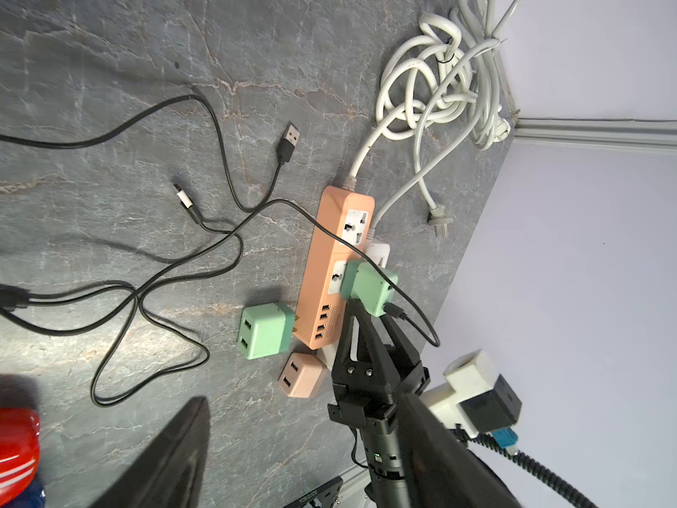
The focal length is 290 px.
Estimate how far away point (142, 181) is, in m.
0.182
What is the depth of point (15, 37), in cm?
13.2
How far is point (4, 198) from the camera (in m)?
0.145
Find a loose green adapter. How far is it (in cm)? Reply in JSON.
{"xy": [266, 329], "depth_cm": 25.7}
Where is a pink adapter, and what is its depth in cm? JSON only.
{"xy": [301, 376], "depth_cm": 31.6}
